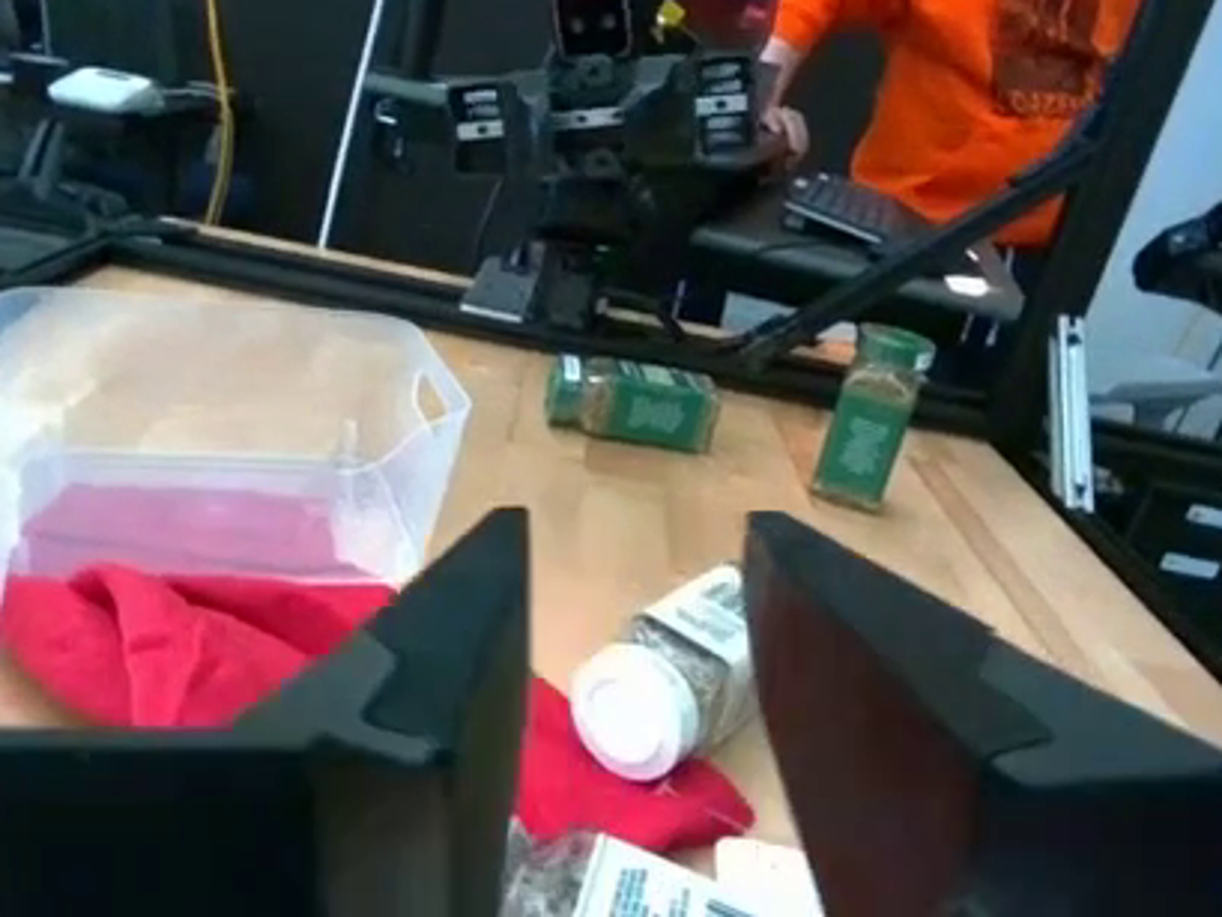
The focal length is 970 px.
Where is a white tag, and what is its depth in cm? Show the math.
Location: (703, 613)
Endpoints: (689, 584), (748, 714)
Size in pixels = sqrt((748 - 689)^2 + (714 - 584)^2) = 143 px
Real size ≈ 5.2 cm
Distance = focal length * real size / size in pixels = 970 * 5.2 / 143 = 35.3 cm
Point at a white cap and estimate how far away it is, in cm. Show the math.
Location: (634, 709)
Endpoints: (585, 663), (680, 758)
Size in pixels = sqrt((680 - 585)^2 + (758 - 663)^2) = 134 px
Real size ≈ 4.5 cm
Distance = focal length * real size / size in pixels = 970 * 4.5 / 134 = 32.6 cm
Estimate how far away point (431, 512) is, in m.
0.426
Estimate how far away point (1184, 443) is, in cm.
79.4
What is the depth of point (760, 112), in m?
0.566
